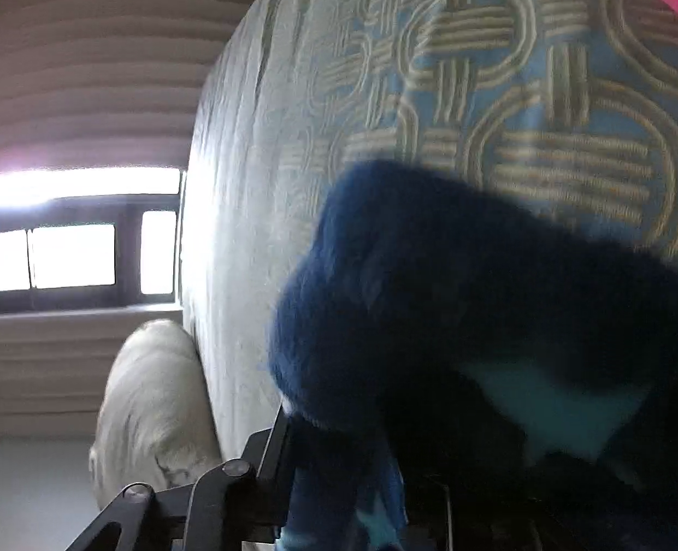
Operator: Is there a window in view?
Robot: Yes, on the left side.
Operator: Judging from the image, how far is the point at (318, 532) from the spot at (500, 327)? (Unit: cm)
Robot: The distance is about 8.1cm.
Operator: Could you check if the point at (362, 356) is closer to the camera than 6cm?
Robot: No.
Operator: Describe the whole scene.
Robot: The view is turned sideways, showing a fuzzy dark blue cloth with teal patches lying on a blue-grey surface with a tan looped pattern. A black gripper reaches in from the bottom edge, next to the cloth. On the left are a bright window, ridged curtain-like material and a pale, rounded cushioned shape.
Operator: Tell me the distance from the viewpoint to the point at (295, 166). (Unit: cm)
Robot: The camera is 27.0cm from the point at (295, 166).
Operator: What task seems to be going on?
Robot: The gripper seems to be handling a soft, dark blue piece of fabric, perhaps to fold or move it.
Operator: Need depth of the point at (415, 252) from the camera. (Unit: cm)
Robot: Estimated at 7.5cm.
